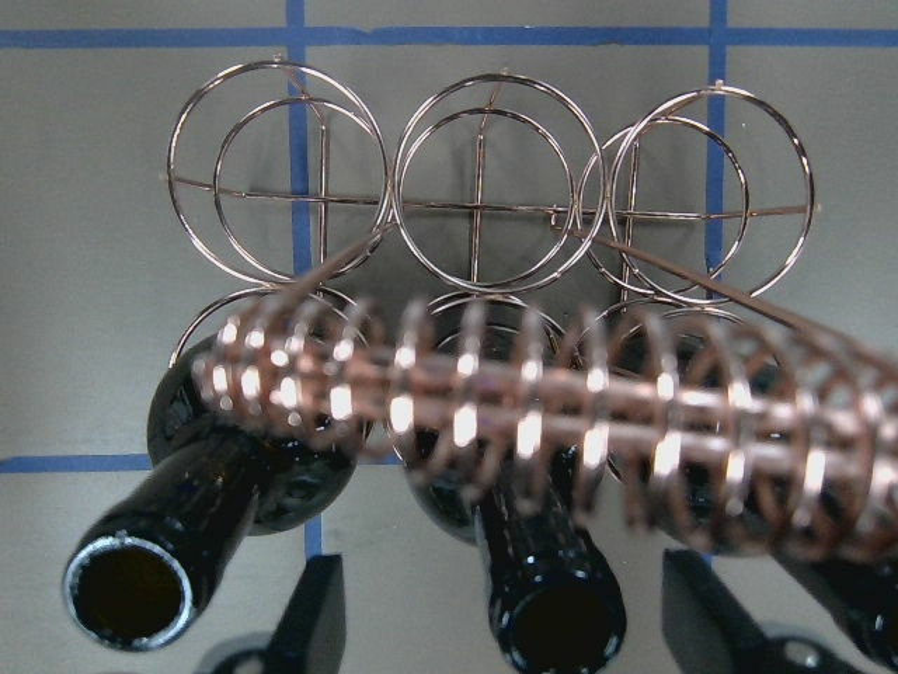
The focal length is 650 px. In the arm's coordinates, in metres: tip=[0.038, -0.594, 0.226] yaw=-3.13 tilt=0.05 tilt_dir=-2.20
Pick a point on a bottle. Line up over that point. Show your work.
Bottle: at (145, 569)
Going straight down, the gripper lands at: (501, 576)
Error right in the image: about -0.073 m
Error up in the image: about 0.017 m
Image right, in the arm's axes = (cos(yaw), sin(yaw)) = (cos(-3.13), sin(-3.13)) = (-1.000, -0.012)
Image up, in the arm's axes = (-sin(yaw), cos(yaw)) = (0.012, -1.000)
Move = error right * image right + error up * image up = -0.073 * (-1.000, -0.012) + 0.017 * (0.012, -1.000) = (0.073, -0.016) m
Goal = tip + move = (0.038, -0.594) + (0.073, -0.016) = (0.111, -0.610) m
Length of the move = sqrt(0.073^2 + (-0.016)^2) = 0.075 m
Lined up to begin with (within 0.02 m)? 0.075 >= 0.02, so no
